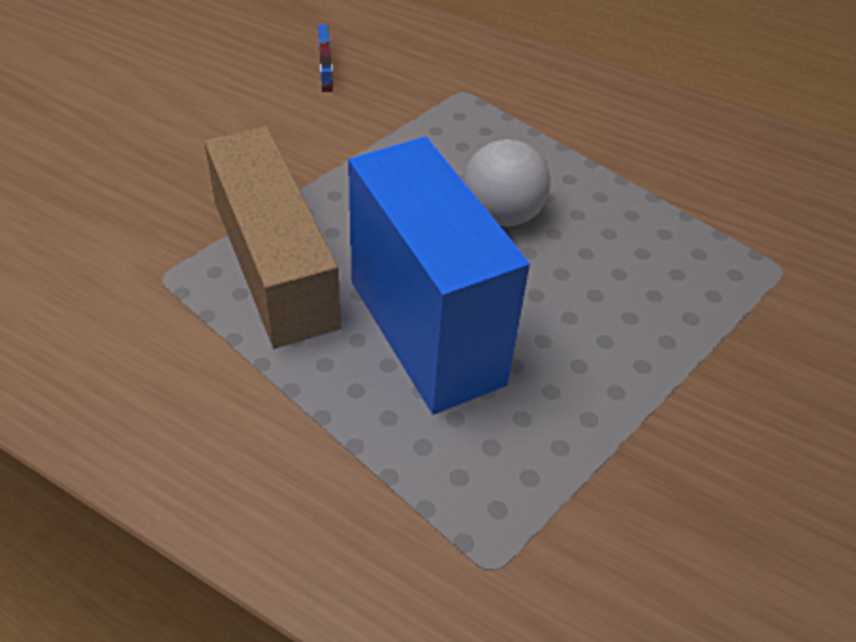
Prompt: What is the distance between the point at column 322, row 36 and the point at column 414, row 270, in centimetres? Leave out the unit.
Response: 40

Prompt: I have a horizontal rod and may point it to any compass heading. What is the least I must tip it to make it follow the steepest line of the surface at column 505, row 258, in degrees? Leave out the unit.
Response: 0

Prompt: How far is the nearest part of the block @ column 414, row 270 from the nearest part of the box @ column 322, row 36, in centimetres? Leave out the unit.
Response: 23

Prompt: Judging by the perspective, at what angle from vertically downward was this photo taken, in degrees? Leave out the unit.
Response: 41

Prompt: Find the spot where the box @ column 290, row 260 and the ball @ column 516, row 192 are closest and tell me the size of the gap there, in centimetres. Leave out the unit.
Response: 12

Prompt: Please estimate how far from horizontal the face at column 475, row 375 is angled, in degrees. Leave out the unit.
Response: 90

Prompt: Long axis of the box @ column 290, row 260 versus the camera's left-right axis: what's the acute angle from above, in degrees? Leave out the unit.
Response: 66

